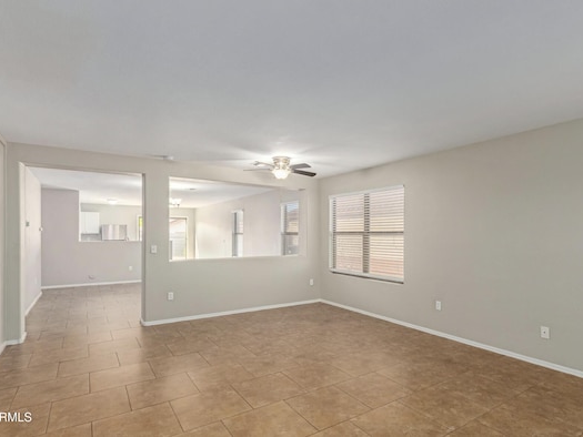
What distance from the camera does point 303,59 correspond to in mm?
2148

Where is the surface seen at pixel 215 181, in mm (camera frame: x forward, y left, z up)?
(5637, 1191, 592)

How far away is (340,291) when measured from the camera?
6118 mm

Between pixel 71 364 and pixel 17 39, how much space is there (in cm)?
306

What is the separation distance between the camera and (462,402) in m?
2.66

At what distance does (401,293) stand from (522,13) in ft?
12.8

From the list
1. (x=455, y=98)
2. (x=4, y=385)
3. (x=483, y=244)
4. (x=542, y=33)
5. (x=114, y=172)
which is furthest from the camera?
(x=114, y=172)

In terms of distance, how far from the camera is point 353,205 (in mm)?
5948

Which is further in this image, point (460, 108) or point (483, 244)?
point (483, 244)

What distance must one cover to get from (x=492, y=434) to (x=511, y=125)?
2.73m

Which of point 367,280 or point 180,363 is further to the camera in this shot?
point 367,280

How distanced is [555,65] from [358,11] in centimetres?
145

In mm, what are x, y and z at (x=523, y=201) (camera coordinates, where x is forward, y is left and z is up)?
(3497, -2447, 180)

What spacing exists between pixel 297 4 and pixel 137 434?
108 inches

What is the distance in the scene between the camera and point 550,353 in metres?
3.25

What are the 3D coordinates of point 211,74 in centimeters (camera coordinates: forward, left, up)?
(240, 54, 98)

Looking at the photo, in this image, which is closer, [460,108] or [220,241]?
[460,108]

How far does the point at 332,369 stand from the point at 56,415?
2225 mm

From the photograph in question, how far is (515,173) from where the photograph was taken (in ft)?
11.7

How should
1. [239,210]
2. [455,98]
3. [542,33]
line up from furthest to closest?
[239,210] → [455,98] → [542,33]

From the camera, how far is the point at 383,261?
5320 mm

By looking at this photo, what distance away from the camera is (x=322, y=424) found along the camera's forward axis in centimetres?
242

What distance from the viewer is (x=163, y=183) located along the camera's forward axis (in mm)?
5228
